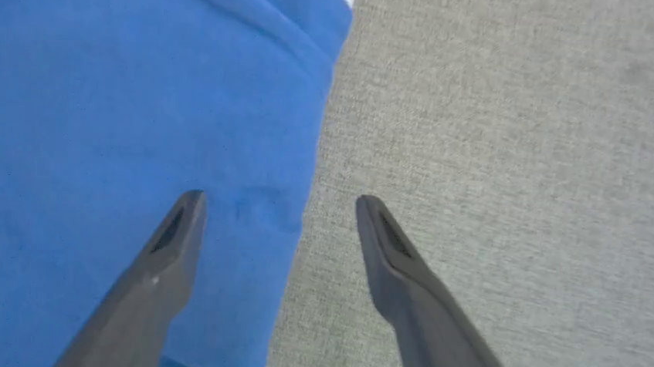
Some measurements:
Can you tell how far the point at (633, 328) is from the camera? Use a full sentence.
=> Along the camera's viewing axis, the point at (633, 328) is 155 mm out.
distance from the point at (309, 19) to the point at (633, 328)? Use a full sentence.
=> The direct distance between the point at (309, 19) and the point at (633, 328) works out to 161 mm.
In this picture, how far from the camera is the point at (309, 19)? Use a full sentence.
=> The camera sees the point at (309, 19) at a depth of 131 mm.
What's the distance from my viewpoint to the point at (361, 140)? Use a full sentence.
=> Looking through the camera, the point at (361, 140) is about 144 mm away.
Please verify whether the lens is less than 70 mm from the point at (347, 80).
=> No.
